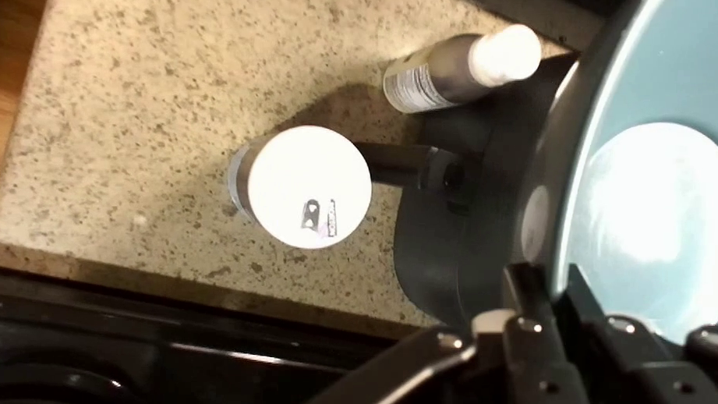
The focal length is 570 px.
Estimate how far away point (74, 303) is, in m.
0.424
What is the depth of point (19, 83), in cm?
109.6
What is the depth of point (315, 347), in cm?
50.6
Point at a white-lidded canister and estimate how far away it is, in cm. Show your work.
Location: (300, 178)
Endpoints: (265, 230), (339, 134)
Size in the image = √((339 - 265)² + (230 - 134)²) = 121 px
Physical size ≈ 8.3 cm
Depth = focal length × physical size / size in the image = 570 × 8.3 / 121 = 39.1 cm
